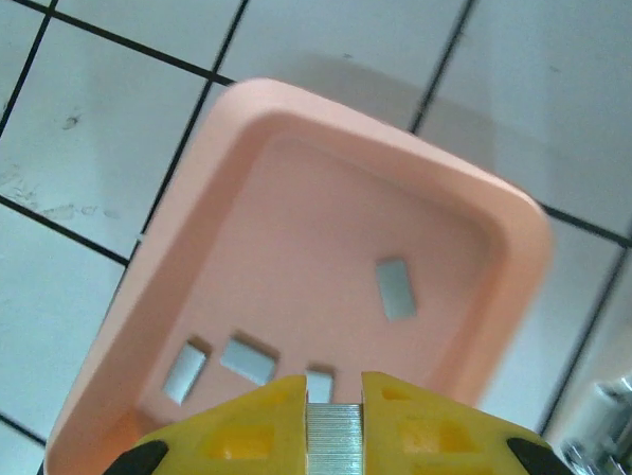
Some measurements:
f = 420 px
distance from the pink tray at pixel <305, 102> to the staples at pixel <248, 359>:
11.3 cm
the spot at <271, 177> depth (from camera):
19.4 cm
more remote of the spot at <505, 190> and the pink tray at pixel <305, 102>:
the pink tray at pixel <305, 102>
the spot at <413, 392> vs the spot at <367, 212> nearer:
the spot at <413, 392>
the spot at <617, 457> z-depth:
14.9 cm
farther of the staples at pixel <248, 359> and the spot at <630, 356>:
the staples at pixel <248, 359>
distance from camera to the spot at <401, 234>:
18.2 cm
